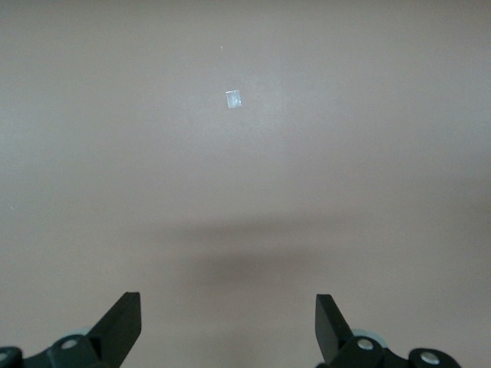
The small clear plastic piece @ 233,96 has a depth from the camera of 54.1 centimeters.
